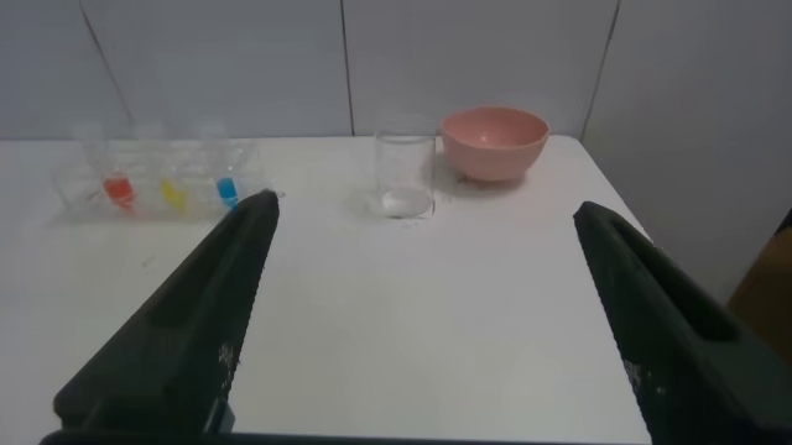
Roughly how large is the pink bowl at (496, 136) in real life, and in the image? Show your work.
True span ≈ 12.6 cm
Edges: (444, 144), (543, 144)
Apparent span = 543 - 444 = 99 px
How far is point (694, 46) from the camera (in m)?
0.591
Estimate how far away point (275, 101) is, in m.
0.681
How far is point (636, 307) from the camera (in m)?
0.089
